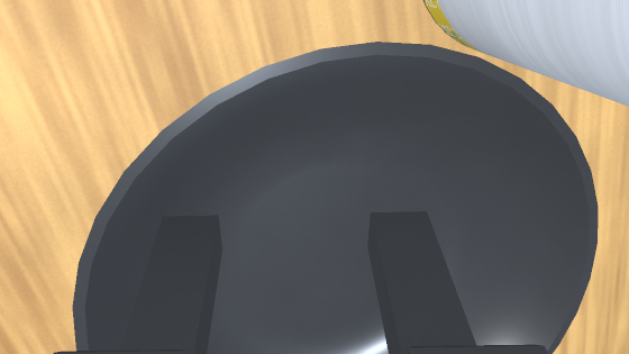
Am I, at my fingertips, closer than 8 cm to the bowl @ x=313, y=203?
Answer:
yes
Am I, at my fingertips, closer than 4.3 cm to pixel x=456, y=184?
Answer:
no
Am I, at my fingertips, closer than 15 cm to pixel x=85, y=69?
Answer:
yes
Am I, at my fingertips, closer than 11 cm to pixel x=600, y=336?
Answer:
no
